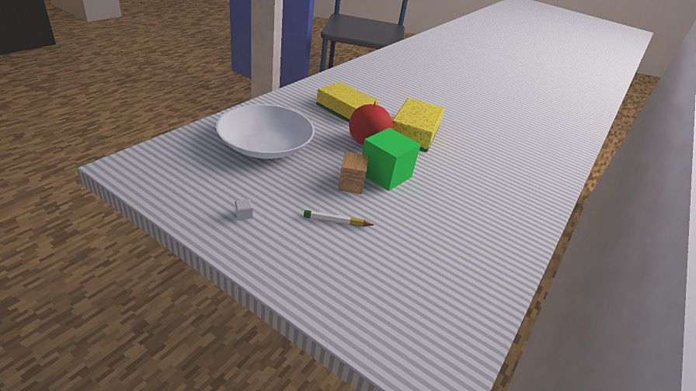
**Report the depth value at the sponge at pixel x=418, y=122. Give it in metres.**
0.738 m

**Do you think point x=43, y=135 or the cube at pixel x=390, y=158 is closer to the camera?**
the cube at pixel x=390, y=158

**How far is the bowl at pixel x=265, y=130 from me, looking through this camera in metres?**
0.717 m

